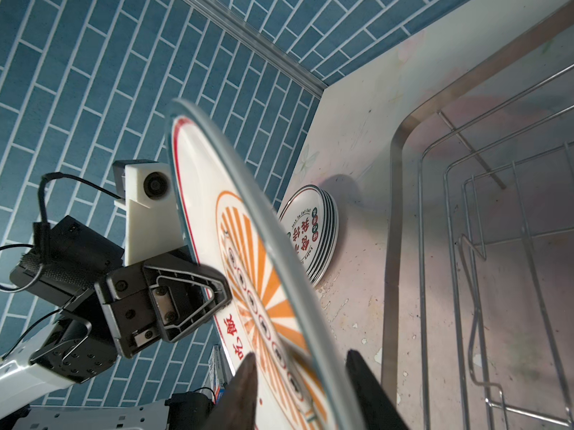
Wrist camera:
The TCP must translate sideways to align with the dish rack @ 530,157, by 21.2 centimeters to the right.
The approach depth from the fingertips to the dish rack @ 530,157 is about 15.7 centimeters.
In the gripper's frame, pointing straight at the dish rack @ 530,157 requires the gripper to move up.
